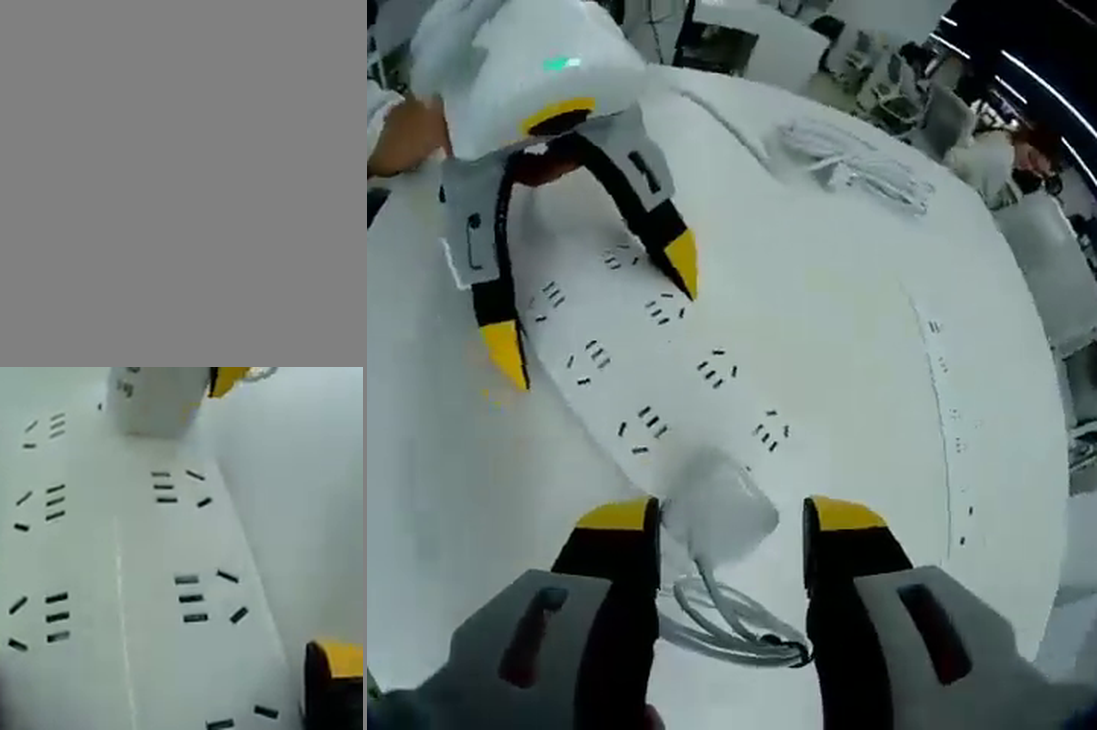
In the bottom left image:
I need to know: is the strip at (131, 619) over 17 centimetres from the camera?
no
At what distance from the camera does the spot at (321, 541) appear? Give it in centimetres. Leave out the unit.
16.3
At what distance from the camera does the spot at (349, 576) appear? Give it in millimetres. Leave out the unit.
153
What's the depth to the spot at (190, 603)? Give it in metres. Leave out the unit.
0.112
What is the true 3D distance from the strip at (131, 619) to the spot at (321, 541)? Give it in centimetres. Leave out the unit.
9.8
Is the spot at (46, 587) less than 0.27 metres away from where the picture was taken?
yes
